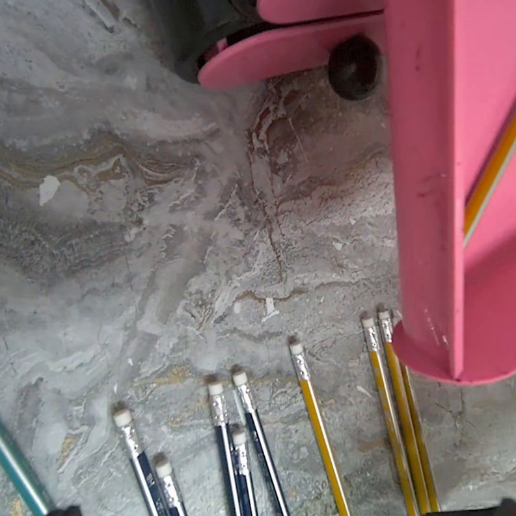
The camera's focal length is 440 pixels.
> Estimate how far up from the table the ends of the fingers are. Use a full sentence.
To bring its tips level with the table, the hand must descend 12.6 centimetres.
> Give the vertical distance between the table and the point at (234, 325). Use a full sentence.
The point at (234, 325) is 0.0 centimetres above the table.
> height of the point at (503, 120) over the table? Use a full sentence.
The point at (503, 120) is 10.6 centimetres above the table.
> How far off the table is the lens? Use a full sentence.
The camera is 21.0 centimetres above the table.
